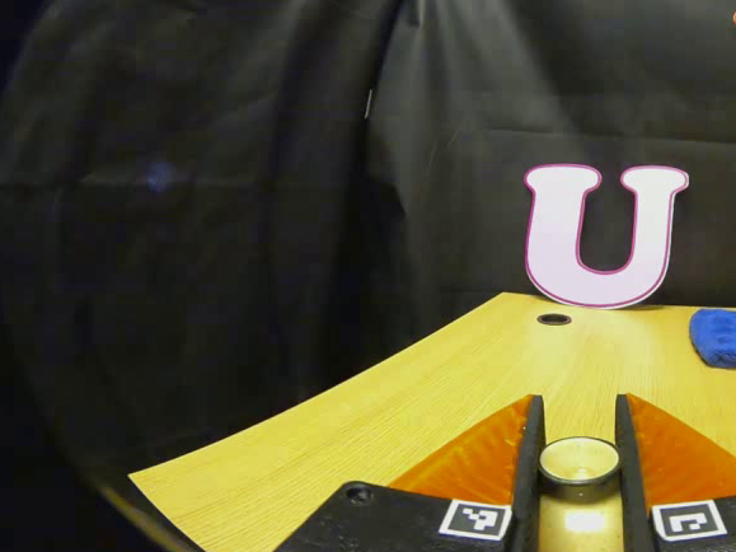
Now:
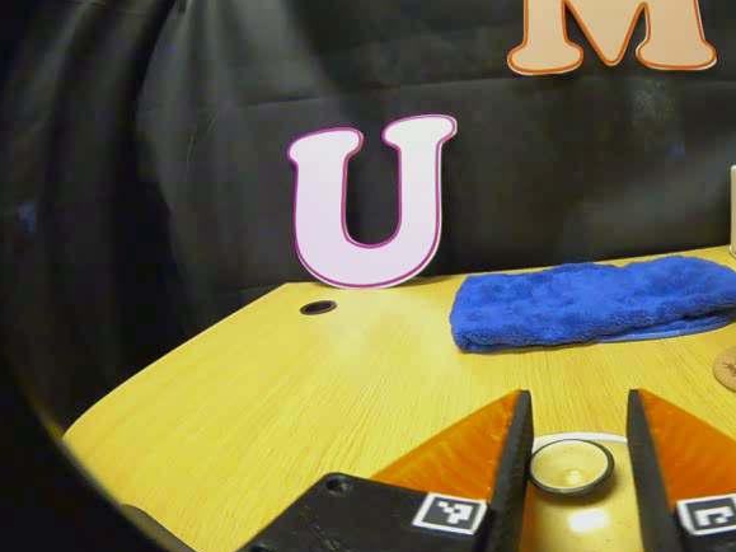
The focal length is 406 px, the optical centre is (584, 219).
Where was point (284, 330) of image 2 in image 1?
[528, 335]
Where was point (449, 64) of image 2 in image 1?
[687, 125]
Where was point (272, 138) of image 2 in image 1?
[511, 162]
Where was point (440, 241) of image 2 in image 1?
[665, 275]
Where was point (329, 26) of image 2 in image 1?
[574, 70]
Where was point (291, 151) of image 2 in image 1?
[529, 178]
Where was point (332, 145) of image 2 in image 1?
[572, 180]
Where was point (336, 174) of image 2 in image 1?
[575, 206]
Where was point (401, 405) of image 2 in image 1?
[679, 402]
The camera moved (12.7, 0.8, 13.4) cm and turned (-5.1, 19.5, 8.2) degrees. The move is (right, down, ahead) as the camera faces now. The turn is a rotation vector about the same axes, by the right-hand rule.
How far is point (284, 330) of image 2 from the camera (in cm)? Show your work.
Match in image 1: (528, 335)
Lens distortion: too large to triangulate
Estimated depth ≈ 37.1 cm
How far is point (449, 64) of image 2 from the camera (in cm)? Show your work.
Match in image 1: (687, 125)
Lens distortion: too large to triangulate
Estimated depth ≈ 57.9 cm
